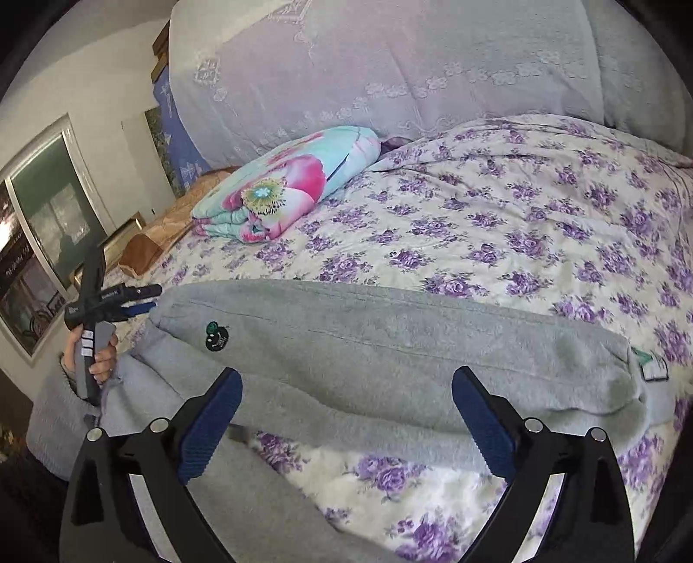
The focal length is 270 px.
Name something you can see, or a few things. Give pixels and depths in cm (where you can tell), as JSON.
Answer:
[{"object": "pants", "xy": [390, 347], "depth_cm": 25.7}, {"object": "window", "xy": [43, 243]}]

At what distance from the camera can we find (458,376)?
4.05 inches

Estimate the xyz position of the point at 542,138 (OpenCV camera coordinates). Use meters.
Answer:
(0.366, -0.297, 0.336)

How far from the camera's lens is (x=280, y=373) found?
271 mm

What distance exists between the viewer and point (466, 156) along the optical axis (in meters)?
0.441

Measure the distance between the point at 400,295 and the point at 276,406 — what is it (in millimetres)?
182

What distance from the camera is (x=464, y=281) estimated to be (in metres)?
0.291

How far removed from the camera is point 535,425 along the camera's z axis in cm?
6.1

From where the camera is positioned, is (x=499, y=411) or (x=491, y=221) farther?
(x=491, y=221)

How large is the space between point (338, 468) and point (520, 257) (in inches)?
12.72

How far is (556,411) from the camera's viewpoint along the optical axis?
6.12 inches

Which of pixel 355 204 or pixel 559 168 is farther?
pixel 355 204

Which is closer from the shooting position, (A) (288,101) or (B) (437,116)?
(B) (437,116)

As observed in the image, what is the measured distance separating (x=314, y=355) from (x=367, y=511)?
0.168 m

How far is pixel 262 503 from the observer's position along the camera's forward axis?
15.1cm

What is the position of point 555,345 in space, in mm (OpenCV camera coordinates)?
(199, 48, 197)

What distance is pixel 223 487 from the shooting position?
160mm

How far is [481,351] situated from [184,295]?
415 millimetres
